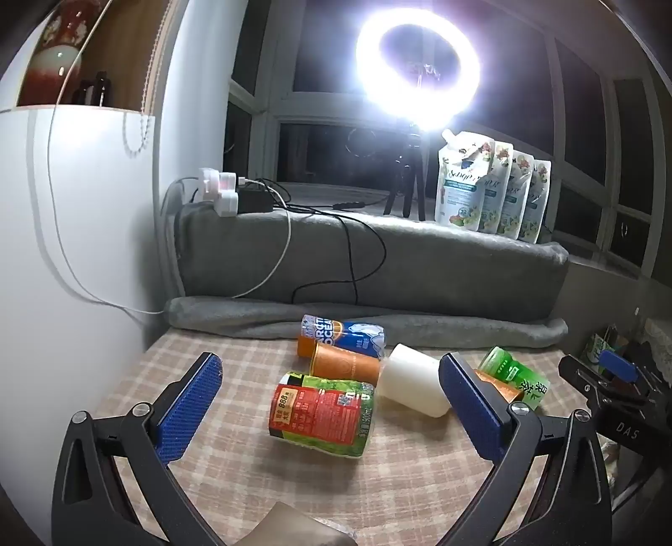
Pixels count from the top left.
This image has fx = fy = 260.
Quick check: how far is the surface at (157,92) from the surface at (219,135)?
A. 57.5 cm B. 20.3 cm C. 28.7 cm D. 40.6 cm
C

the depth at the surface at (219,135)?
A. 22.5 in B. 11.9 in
A

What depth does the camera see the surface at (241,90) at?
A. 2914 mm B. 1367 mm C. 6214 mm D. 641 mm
D

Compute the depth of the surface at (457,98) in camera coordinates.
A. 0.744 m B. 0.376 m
B

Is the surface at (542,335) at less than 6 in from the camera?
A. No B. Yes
A

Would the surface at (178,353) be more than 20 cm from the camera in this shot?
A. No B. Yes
B

